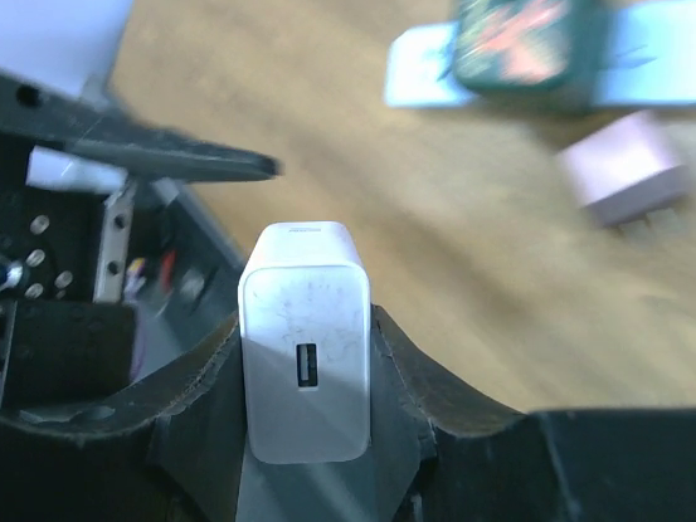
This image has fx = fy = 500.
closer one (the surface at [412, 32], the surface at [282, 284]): The surface at [282, 284]
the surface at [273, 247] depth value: 0.132 m
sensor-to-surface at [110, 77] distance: 0.671 m
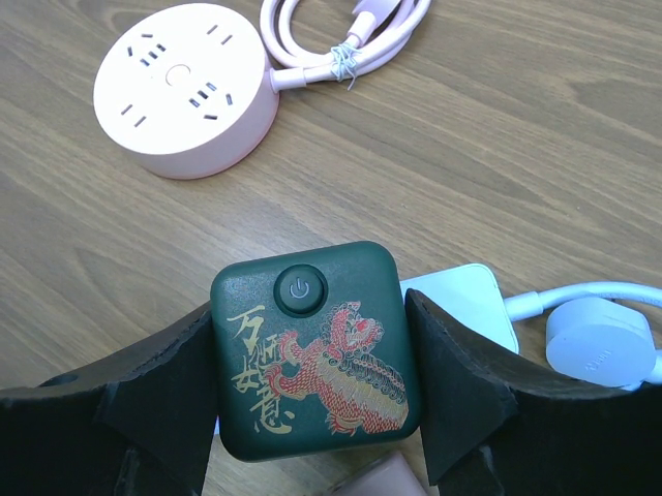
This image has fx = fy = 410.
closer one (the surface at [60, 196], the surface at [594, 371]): The surface at [594, 371]
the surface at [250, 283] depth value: 0.119 m
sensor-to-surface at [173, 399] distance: 0.095 m
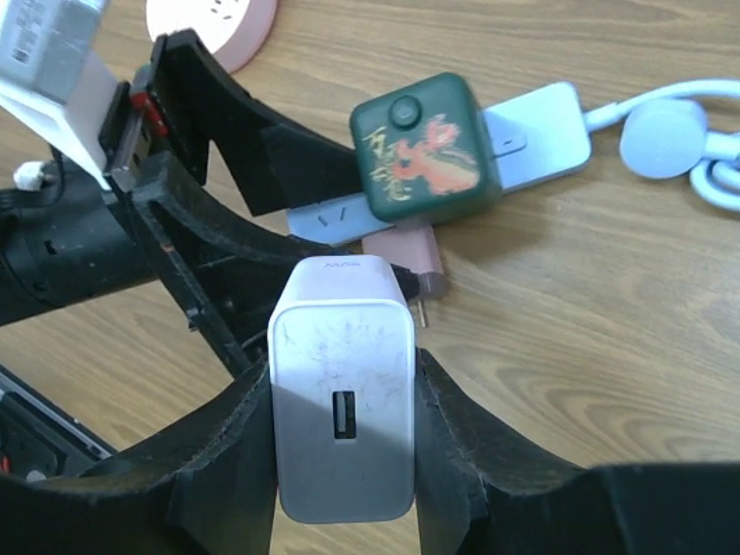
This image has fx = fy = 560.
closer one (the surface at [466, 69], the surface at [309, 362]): The surface at [309, 362]
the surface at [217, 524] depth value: 0.079 m
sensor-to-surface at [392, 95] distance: 0.260 m
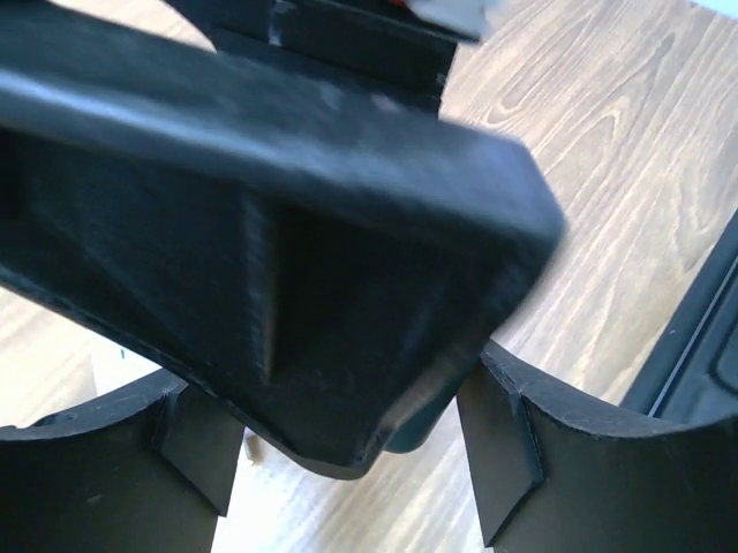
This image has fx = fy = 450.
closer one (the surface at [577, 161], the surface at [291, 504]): The surface at [291, 504]
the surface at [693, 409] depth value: 0.270 m
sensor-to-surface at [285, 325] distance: 0.064 m
